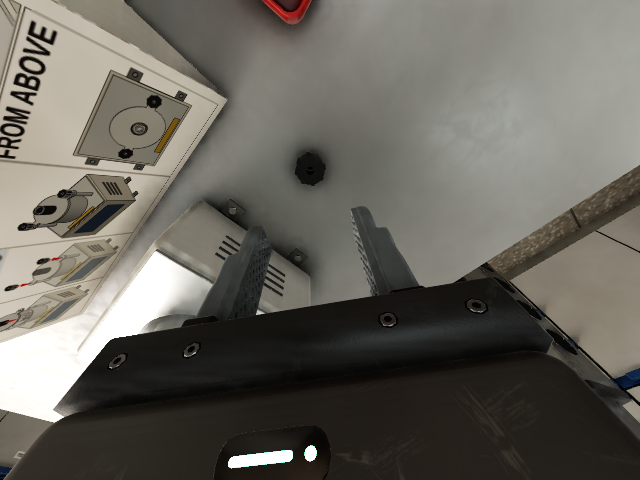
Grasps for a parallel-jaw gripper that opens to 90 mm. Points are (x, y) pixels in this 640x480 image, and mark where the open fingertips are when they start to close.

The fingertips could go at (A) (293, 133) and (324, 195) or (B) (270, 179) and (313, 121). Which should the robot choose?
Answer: A

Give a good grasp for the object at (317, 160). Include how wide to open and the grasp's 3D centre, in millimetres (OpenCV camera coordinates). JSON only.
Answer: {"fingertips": [[287, 166], [334, 166]], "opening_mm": 55, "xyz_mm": [-11, -86, 280]}

